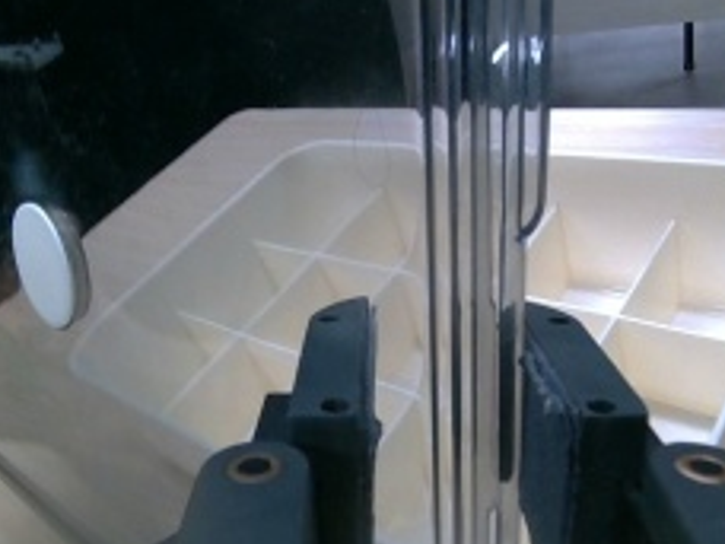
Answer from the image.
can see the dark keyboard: No.
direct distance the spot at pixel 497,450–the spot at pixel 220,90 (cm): 11.6
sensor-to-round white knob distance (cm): 22.9
